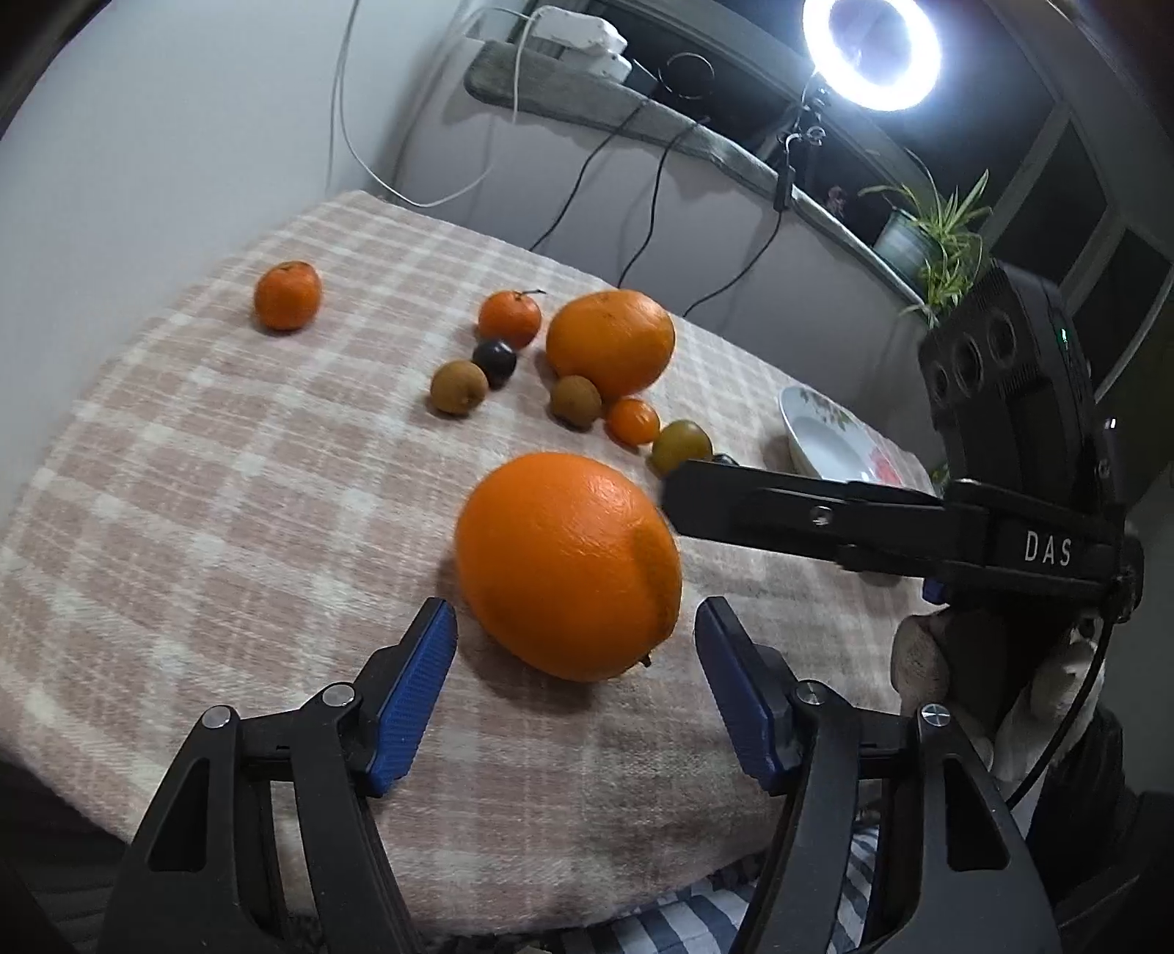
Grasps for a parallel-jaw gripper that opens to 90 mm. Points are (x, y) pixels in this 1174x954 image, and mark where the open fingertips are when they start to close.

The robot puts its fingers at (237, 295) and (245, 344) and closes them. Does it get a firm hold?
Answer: No

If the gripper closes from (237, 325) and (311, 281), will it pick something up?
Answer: Yes

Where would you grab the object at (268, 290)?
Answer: [[236, 310], [339, 305]]

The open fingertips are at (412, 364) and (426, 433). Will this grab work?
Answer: No

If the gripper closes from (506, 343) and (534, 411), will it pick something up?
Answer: No

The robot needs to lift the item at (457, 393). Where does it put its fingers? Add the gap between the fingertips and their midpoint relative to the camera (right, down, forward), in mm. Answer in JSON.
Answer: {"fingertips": [[431, 353], [490, 447]], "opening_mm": 68, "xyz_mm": [-57, -43, 204]}

